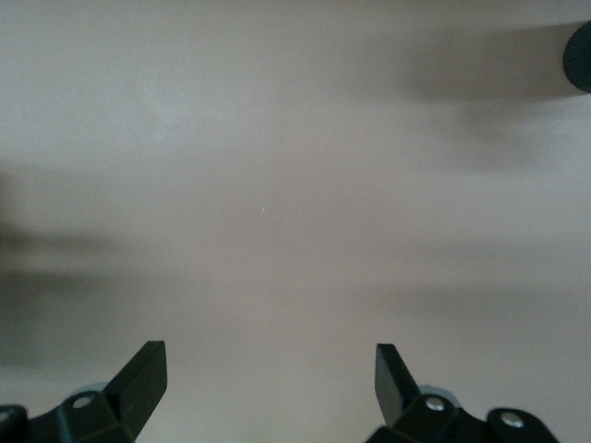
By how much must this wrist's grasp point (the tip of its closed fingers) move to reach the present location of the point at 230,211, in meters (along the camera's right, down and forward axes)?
(-0.094, -0.077, 0.394)

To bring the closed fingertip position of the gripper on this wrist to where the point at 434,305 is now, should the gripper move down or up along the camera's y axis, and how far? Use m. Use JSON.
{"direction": "down", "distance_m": 0.071}

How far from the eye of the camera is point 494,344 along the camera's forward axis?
22.17 inches

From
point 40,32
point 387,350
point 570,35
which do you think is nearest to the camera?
point 387,350

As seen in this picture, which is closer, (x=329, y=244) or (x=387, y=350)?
(x=387, y=350)

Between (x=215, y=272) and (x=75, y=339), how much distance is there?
11.25 inches

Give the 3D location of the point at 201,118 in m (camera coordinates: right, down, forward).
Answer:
(-0.144, -0.157, 0.536)

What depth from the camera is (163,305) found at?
1.947 feet

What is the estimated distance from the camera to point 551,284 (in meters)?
0.540

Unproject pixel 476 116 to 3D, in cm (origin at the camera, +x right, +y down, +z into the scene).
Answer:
(25.6, -15.2, 50.7)

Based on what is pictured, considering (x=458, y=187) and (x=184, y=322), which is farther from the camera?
(x=184, y=322)

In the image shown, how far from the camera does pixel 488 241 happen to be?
53.6 centimetres

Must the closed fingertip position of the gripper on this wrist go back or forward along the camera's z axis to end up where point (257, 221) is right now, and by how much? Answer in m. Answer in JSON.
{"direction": "forward", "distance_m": 0.393}

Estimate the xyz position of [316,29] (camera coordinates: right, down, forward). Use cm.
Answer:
(2.6, -27.3, 50.3)

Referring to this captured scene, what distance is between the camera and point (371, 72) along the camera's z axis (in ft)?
1.663

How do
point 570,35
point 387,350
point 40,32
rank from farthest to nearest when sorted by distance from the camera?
point 40,32 > point 570,35 > point 387,350

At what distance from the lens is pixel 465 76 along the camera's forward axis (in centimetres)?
49.9

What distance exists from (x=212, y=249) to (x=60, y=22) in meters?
0.406

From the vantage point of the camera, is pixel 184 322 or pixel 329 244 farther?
pixel 184 322

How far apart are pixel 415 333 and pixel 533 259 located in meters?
0.211

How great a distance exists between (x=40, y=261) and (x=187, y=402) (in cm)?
34.9

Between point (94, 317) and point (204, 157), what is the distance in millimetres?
339

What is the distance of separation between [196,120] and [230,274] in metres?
0.245

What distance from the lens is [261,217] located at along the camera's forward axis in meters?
0.555

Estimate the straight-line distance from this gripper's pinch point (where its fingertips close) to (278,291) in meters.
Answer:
0.414

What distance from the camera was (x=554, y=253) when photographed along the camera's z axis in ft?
1.746

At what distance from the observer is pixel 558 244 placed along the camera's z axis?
1.736ft
